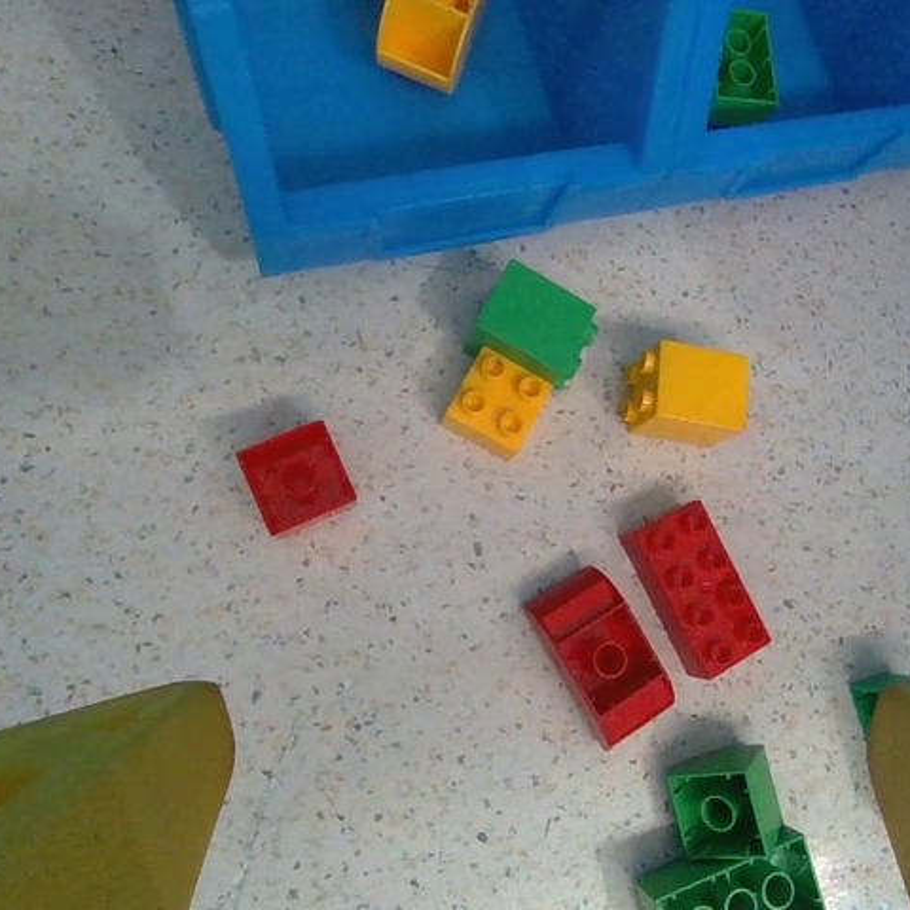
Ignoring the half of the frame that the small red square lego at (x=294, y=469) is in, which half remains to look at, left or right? Right
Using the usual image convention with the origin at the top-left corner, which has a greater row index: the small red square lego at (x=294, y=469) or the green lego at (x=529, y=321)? The small red square lego
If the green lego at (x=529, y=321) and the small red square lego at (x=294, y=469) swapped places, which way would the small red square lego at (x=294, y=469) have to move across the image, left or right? Right
